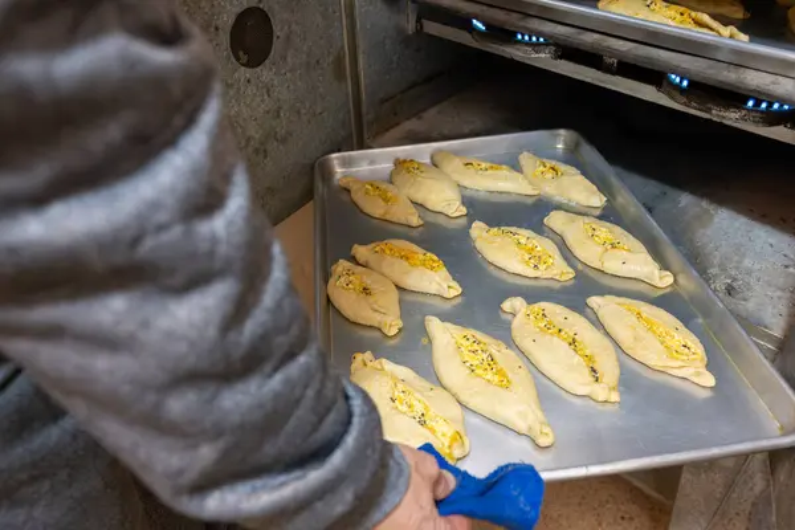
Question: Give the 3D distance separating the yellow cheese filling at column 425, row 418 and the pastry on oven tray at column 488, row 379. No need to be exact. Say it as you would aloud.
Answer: Eight centimetres.

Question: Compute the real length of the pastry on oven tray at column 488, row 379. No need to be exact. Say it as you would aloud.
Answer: Sixteen centimetres.

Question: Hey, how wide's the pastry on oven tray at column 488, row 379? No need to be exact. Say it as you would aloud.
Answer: Seven centimetres.

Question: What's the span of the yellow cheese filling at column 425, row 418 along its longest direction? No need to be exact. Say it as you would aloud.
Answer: Eight centimetres.

